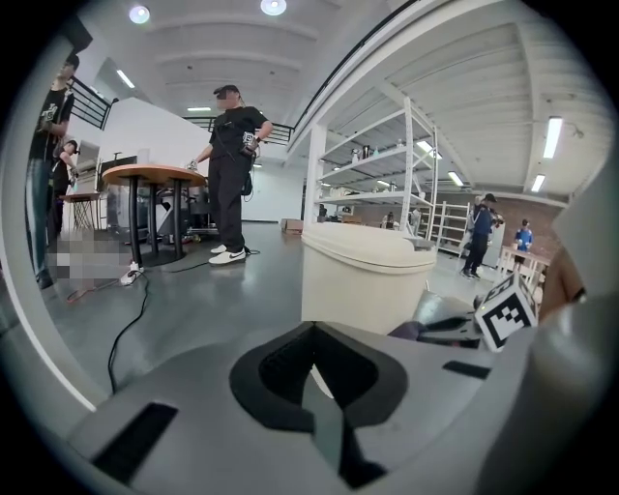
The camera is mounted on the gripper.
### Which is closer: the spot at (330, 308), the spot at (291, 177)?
spot at (330, 308)

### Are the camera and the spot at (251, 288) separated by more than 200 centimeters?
Nope.

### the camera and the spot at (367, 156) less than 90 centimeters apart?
Nope.

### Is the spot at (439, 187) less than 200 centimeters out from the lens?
Nope.

